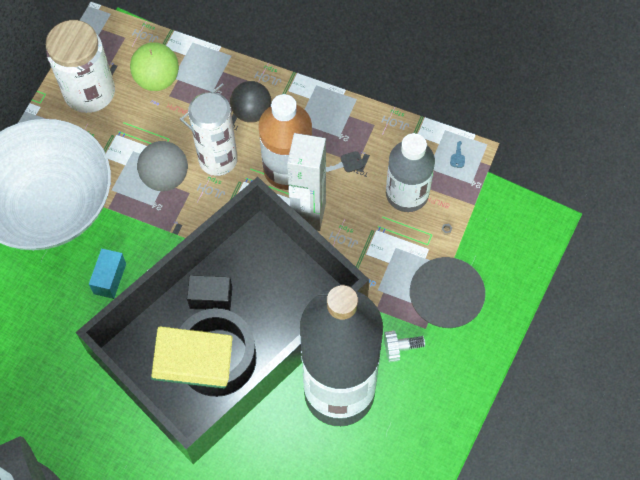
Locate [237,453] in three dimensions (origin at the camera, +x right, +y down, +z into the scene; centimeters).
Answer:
(-10.0, 25.9, 137.1)

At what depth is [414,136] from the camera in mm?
1401

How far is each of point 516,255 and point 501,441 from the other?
72.2cm

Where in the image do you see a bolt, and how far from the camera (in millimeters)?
(400, 345), 1399 millimeters

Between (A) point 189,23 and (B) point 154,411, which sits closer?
(B) point 154,411

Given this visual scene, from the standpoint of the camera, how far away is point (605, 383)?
2.146 m

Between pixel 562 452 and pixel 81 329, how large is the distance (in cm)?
107.6

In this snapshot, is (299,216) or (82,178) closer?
(299,216)

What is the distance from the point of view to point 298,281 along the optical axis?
1.460m

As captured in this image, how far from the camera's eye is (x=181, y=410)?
1390 mm

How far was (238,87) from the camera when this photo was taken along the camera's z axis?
1.528 m

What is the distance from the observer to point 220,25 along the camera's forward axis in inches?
98.12

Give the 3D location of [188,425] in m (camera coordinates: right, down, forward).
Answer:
(-0.161, 0.227, 1.382)

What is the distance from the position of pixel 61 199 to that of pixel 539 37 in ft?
4.351

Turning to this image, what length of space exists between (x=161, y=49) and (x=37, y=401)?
0.500m

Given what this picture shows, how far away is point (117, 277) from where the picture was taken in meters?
1.448

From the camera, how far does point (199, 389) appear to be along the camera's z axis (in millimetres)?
1383

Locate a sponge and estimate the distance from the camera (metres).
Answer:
(192,357), 1.330 metres

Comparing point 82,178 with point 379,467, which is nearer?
point 379,467
